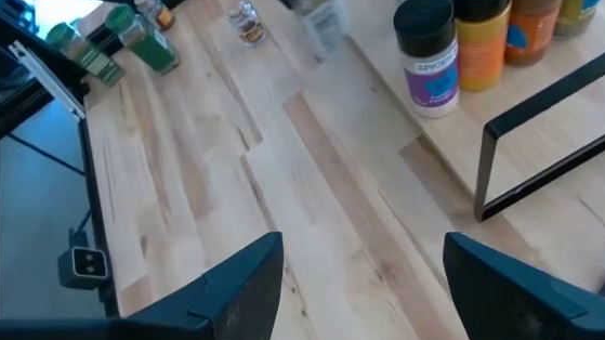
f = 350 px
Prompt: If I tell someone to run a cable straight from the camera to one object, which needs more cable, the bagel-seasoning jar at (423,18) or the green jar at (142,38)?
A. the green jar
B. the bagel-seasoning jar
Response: A. the green jar

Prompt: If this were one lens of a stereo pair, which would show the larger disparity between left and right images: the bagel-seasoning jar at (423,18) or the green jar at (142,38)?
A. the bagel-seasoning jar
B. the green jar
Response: A. the bagel-seasoning jar

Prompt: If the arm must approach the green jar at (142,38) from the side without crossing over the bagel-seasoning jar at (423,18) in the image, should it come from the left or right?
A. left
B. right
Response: A. left

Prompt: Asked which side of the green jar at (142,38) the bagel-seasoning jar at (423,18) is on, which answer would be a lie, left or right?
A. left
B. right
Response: A. left

